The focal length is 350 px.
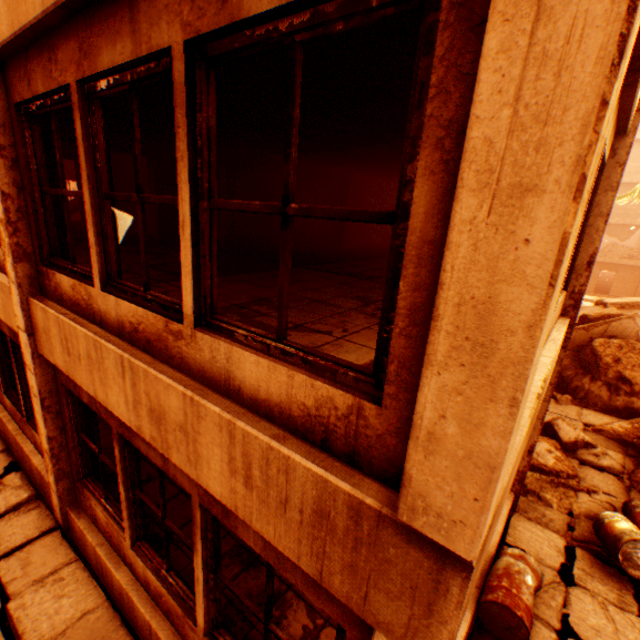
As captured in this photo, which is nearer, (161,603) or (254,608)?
(254,608)

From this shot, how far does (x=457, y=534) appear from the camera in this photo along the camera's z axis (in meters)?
1.30

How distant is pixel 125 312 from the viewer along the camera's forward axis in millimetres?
2871

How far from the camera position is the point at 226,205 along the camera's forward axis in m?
2.02

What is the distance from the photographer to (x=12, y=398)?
655cm

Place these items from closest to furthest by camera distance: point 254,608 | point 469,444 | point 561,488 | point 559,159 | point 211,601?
point 559,159 < point 469,444 < point 254,608 < point 211,601 < point 561,488

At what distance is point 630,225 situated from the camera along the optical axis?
29.7 m

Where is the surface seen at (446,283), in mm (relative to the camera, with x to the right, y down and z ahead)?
(406, -116, 1163)

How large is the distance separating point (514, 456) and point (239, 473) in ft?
5.07

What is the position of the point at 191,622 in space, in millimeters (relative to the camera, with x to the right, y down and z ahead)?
(-1245, 2925, 3300)

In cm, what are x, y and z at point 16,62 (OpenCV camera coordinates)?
(-279, -235, 325)

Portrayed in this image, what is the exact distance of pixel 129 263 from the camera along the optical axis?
6.95 meters

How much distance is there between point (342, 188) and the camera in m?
12.6

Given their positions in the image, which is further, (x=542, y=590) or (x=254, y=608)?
(x=542, y=590)

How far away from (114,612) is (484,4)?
19.5 feet

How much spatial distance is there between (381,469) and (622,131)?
5165 millimetres

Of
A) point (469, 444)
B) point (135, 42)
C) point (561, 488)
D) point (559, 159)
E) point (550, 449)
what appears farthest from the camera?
point (550, 449)

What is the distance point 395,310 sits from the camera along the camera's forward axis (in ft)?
4.68

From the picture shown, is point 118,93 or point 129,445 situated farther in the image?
point 129,445

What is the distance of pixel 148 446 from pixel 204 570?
3.81 ft

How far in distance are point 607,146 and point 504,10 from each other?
4021 millimetres

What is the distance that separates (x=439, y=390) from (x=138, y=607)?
460 centimetres

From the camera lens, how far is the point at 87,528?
181 inches
